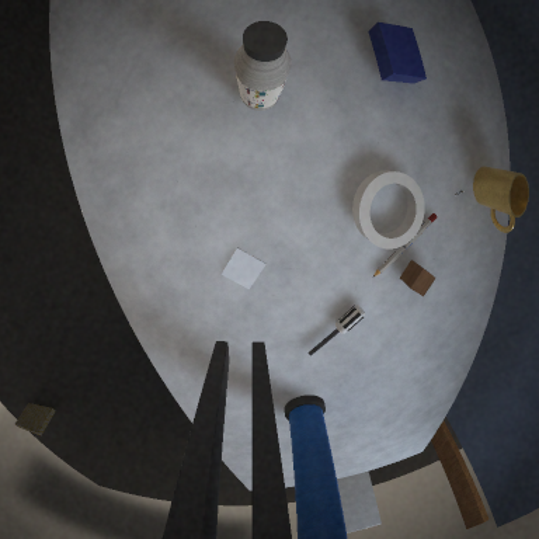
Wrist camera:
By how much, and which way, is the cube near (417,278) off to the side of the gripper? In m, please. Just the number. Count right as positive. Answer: +0.254
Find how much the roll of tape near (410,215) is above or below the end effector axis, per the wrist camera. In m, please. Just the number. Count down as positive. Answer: -0.037
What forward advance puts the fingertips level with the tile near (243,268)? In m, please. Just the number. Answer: 0.224
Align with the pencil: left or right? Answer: right
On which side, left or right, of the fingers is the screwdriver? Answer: right
